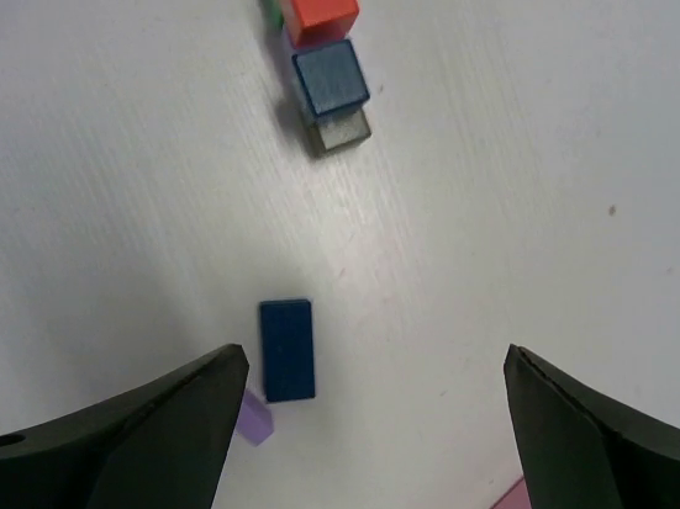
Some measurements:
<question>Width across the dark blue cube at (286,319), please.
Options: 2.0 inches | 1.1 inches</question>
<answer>1.1 inches</answer>
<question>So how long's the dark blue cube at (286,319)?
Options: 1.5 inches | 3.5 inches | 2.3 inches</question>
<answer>2.3 inches</answer>
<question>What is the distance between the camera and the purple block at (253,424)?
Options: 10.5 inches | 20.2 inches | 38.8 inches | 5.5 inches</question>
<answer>10.5 inches</answer>
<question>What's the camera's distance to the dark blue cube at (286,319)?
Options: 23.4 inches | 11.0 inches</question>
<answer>11.0 inches</answer>
